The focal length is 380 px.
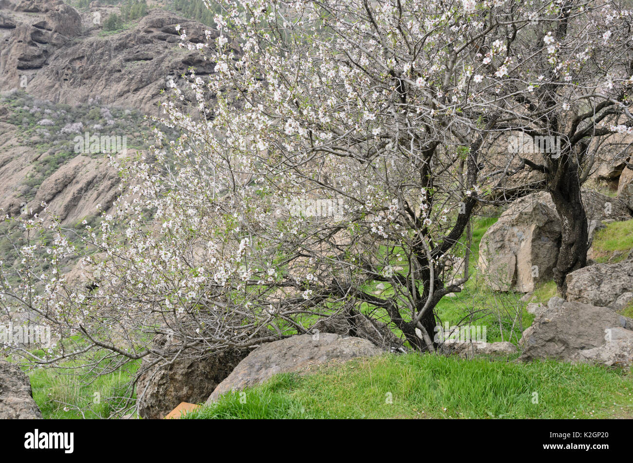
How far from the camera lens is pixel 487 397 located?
3.58 meters

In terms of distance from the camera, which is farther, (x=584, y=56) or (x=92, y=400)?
(x=92, y=400)

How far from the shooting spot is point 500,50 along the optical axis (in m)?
4.32

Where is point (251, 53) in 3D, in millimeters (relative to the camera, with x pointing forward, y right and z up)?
(5461, -925, 2536)

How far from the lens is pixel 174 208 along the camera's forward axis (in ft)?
20.0

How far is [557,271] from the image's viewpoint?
8.89m

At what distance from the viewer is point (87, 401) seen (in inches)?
265

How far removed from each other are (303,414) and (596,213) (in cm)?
1088

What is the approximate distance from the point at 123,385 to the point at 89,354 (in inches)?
43.2

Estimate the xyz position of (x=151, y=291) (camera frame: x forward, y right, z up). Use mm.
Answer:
(5266, -2261, -828)

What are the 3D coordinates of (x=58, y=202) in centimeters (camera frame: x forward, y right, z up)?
(3173, -2136, 238)

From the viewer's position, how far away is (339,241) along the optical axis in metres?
7.07

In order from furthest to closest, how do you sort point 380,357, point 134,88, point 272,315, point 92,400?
point 134,88, point 92,400, point 272,315, point 380,357

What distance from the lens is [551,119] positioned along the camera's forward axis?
21.4ft

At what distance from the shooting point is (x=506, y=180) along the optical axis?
8.66 metres

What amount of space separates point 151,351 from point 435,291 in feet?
14.2

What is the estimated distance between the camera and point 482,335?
760cm

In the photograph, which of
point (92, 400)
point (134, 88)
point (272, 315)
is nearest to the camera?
point (272, 315)

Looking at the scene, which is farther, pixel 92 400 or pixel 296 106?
pixel 92 400

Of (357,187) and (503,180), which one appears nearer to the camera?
(357,187)

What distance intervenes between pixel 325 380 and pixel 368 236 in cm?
261

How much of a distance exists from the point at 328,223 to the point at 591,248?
767cm

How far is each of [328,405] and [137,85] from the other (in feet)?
161
